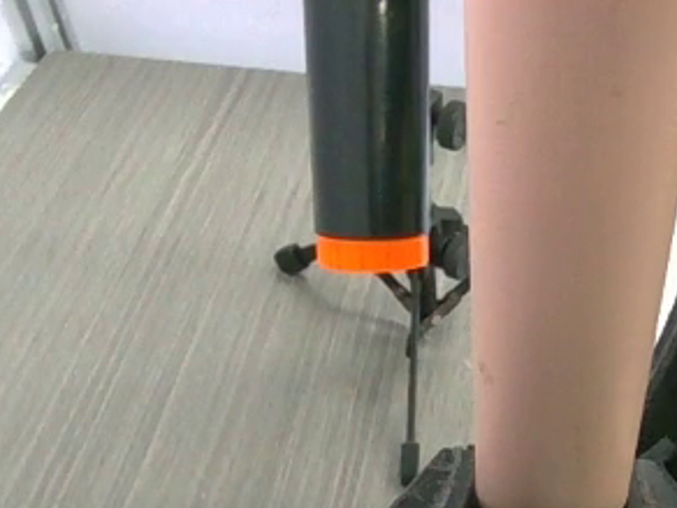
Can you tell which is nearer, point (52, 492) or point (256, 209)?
point (52, 492)

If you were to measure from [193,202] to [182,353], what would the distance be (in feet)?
0.418

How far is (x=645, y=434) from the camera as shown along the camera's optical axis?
7.09 inches

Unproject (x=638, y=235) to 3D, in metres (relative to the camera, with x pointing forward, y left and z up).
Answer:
(0.088, -0.027, 0.002)

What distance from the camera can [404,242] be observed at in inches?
11.47

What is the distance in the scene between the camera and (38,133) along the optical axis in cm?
73.9

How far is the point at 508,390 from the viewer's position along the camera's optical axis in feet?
0.340

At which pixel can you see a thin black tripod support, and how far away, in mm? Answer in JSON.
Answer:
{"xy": [423, 311], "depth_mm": 544}

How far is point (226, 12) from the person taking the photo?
2.579 feet

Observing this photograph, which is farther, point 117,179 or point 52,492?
point 117,179

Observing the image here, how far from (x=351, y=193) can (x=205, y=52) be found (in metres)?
0.551

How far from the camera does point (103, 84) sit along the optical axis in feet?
2.553

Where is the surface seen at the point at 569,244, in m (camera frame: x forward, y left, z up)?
(0.089, -0.021, 0.001)

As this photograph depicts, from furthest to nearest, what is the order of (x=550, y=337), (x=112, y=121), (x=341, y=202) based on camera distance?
1. (x=112, y=121)
2. (x=341, y=202)
3. (x=550, y=337)

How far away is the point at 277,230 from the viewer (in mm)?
642

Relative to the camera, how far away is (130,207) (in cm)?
67.2

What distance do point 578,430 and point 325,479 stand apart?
40.9 centimetres

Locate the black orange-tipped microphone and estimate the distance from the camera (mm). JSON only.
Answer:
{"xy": [362, 26], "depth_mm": 282}

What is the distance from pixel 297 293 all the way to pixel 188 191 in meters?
0.121
